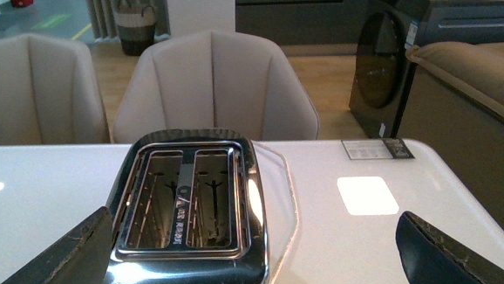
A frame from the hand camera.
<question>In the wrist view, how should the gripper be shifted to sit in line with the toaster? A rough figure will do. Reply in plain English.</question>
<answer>Needs 37 mm to the left and 153 mm down to point at the toaster.</answer>
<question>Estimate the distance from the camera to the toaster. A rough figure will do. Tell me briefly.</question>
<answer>264 mm, roughly.</answer>
